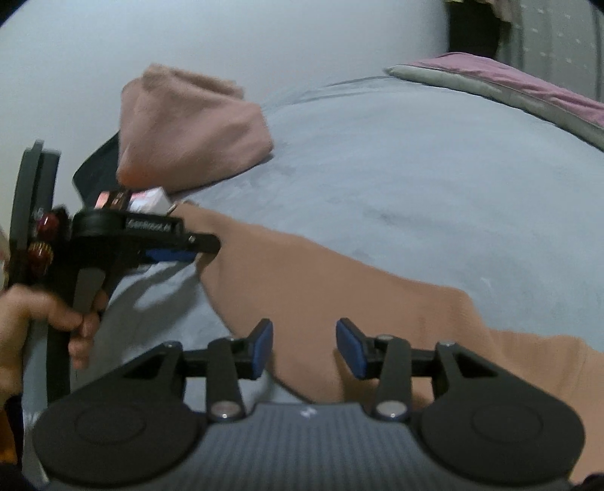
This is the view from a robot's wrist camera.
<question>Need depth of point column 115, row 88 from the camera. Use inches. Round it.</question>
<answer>around 35 in</answer>
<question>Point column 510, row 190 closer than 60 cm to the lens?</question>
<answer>yes</answer>
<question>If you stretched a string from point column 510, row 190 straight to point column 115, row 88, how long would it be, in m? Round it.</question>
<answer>around 1.48 m</answer>
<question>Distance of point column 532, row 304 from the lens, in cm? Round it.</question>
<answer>around 17 cm</answer>
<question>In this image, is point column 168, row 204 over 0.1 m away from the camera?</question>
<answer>yes</answer>
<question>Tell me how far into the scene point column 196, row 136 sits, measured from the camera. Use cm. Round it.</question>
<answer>around 37 cm</answer>
